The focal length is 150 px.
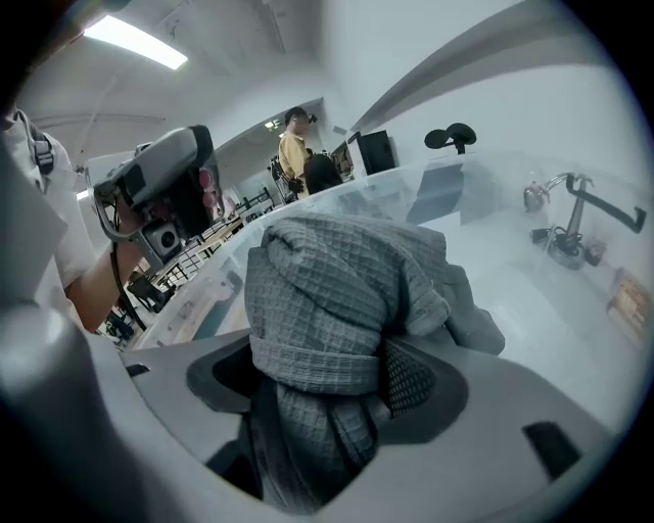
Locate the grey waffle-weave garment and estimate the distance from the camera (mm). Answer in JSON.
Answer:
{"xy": [341, 295], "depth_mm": 66}

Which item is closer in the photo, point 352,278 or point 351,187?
point 352,278

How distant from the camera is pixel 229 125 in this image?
1904 millimetres

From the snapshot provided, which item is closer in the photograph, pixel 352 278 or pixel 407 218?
pixel 352 278

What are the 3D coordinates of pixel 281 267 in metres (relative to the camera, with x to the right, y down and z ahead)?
(-0.018, 0.005, 0.068)

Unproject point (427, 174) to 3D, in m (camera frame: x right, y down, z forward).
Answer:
(0.185, -0.145, 0.220)

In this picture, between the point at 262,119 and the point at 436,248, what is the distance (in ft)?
10.22

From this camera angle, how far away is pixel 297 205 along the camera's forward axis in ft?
0.86

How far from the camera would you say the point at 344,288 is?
6.7cm

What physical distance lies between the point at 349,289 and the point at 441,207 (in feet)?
0.98

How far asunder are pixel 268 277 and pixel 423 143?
1.45m

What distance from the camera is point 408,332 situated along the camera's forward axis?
7.1 cm

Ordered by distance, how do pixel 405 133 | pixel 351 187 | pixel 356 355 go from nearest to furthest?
pixel 356 355
pixel 351 187
pixel 405 133

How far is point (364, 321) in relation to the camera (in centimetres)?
6.7

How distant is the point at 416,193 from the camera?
0.782 feet

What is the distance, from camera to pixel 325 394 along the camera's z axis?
5.4 cm

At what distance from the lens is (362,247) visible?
0.07m

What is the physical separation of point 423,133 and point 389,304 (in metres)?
1.42
